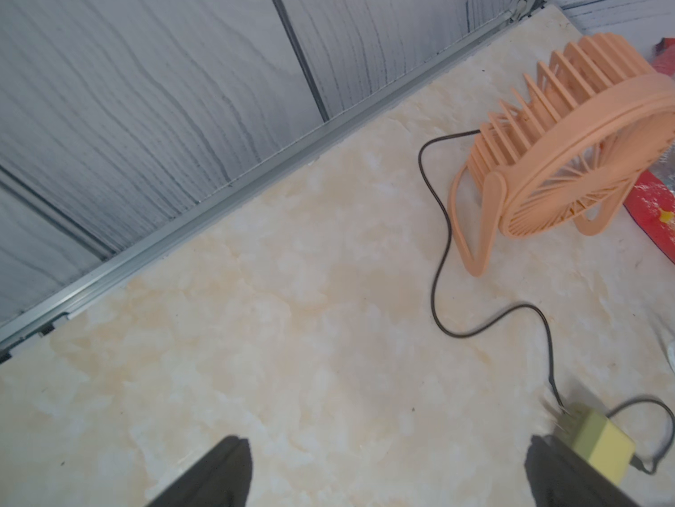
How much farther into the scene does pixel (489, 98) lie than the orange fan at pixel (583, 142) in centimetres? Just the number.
17
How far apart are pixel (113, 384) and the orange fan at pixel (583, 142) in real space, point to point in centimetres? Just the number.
33
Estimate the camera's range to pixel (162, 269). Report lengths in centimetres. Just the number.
25
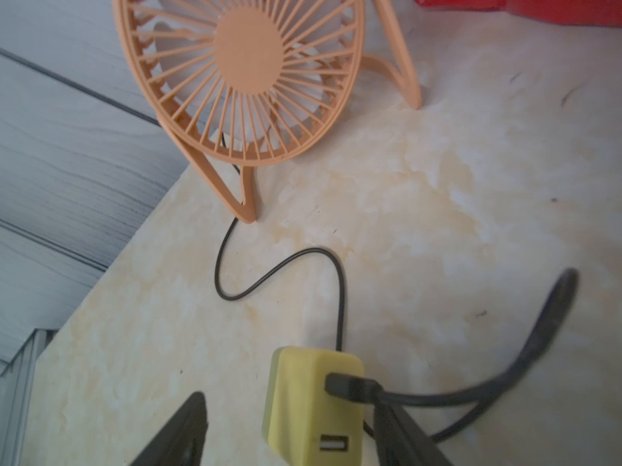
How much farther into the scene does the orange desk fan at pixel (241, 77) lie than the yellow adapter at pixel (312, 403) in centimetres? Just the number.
5
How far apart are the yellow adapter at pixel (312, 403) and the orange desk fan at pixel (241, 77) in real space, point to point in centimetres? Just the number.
14
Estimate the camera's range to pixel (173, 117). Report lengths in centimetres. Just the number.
14
